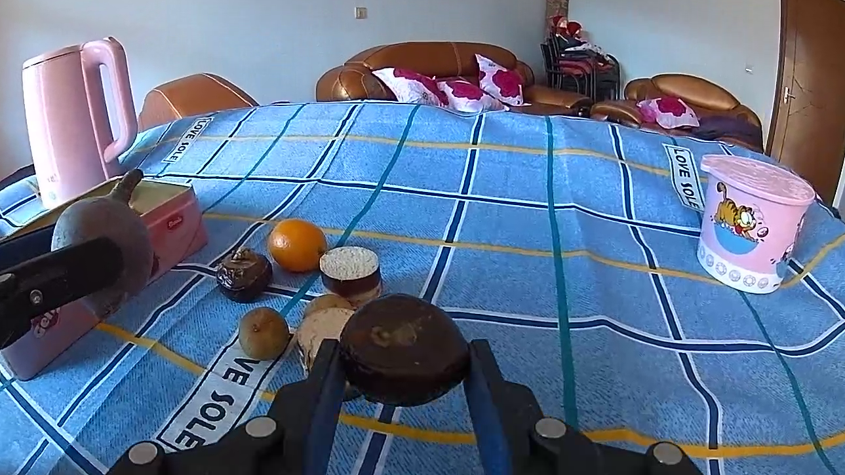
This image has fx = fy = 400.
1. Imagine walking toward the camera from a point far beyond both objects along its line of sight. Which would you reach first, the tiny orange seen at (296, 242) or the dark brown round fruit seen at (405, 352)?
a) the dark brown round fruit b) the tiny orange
b)
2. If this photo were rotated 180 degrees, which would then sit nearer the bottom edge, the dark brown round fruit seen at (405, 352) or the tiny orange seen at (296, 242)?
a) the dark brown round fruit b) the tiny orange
b)
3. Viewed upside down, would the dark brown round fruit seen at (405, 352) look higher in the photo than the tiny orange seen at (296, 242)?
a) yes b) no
a)
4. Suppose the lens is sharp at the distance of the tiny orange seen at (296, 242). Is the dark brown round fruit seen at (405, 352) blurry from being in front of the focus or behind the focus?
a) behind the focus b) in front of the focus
b)
